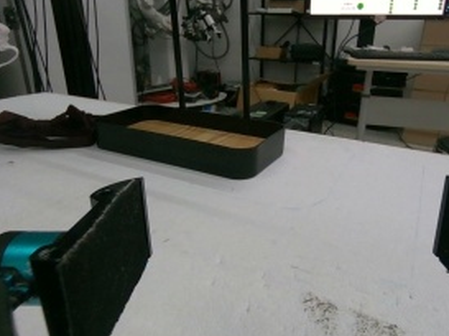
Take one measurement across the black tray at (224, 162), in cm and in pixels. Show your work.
Actual size ~ 19.3 cm
Edges: (98, 126), (280, 154)
Size in pixels = sqrt((280 - 98)**2 + (154 - 126)**2) = 184 px
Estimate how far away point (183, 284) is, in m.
0.197
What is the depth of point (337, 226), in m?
0.255
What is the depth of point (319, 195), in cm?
29.9
